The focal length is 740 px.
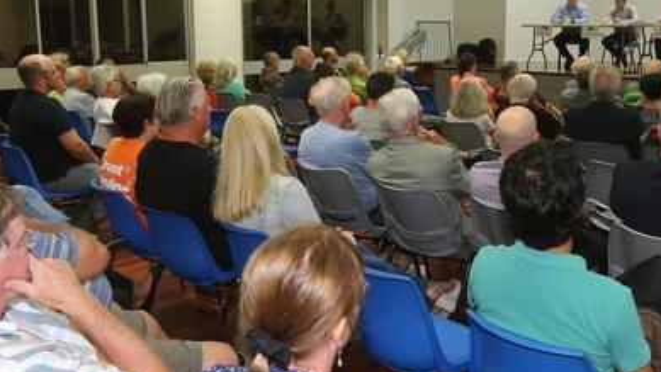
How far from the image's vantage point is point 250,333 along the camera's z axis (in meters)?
1.24

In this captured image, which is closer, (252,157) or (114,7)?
(252,157)

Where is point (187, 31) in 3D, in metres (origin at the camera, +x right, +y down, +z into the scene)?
(-2.14, -2.34, 11.39)

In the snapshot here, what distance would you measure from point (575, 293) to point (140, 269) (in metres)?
3.58

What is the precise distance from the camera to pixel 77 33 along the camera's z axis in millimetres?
10319

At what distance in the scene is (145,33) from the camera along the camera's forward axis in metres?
11.0

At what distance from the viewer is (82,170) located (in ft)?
15.9

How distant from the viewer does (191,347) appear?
225cm

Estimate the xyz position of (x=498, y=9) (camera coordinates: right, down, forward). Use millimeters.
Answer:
(3238, -3397, 14006)

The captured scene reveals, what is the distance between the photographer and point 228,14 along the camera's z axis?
11730 millimetres

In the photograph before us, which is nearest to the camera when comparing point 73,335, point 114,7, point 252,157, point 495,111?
point 73,335

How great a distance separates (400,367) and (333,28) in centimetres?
1125

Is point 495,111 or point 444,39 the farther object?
point 444,39

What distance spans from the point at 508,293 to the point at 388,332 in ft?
1.72

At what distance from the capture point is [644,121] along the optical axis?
17.1ft

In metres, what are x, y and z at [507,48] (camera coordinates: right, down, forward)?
(3.42, -2.66, 14.07)

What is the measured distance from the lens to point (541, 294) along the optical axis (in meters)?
1.82

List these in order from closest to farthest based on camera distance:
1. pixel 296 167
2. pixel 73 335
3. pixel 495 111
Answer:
pixel 73 335 → pixel 296 167 → pixel 495 111

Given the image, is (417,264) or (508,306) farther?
(417,264)

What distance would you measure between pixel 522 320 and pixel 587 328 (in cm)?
17

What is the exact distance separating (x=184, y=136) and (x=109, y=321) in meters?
1.83

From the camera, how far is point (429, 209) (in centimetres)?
343

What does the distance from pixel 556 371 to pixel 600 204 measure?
1.99 meters
